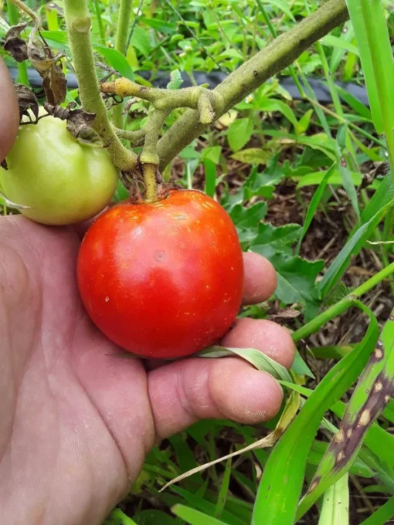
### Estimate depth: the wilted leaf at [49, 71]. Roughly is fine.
It's about 319 mm away.

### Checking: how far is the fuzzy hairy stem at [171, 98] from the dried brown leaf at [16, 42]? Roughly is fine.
I get 67 mm.

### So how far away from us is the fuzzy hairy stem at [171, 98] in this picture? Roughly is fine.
Estimated at 339 mm.

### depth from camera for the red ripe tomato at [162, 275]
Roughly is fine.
I'd say 329 mm.

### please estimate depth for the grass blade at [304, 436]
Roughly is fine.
Around 308 mm.

